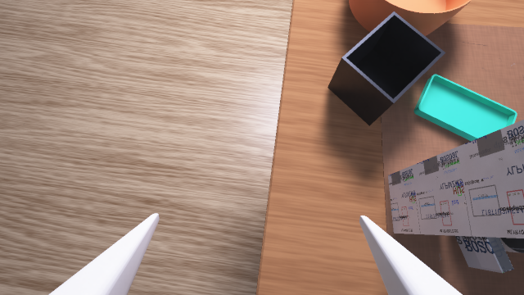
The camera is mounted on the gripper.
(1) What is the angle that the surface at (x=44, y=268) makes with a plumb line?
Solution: 90°
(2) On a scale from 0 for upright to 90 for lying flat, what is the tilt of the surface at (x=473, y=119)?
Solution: 90°
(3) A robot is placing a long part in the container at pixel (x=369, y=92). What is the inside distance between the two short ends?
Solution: 6.9 centimeters
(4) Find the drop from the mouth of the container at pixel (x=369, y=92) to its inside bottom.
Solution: 5.7 centimeters
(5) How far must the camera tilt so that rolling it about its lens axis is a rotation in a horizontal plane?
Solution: 15°
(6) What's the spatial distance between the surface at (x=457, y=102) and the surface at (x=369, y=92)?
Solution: 12.5 centimeters
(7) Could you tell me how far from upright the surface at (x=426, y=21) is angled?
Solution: 6°
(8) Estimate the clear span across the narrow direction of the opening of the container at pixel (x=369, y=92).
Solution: 5.7 centimeters
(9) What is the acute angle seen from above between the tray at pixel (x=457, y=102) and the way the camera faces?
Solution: 62°
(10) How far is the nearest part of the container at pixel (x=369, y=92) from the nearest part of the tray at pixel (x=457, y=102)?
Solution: 1.3 centimeters
